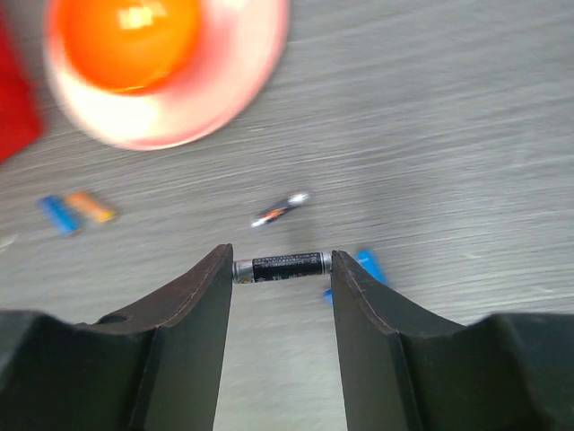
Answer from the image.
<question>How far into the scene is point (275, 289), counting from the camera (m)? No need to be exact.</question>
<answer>roughly 0.26 metres</answer>
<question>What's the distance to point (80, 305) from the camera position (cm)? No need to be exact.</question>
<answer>roughly 29 centimetres</answer>
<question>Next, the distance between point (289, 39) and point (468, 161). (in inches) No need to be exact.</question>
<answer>roughly 6 inches</answer>
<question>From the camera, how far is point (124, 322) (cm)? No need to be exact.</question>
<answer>roughly 7 centimetres</answer>
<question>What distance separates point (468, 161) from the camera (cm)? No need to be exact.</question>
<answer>roughly 24 centimetres</answer>
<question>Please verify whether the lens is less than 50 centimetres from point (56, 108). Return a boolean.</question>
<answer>true</answer>
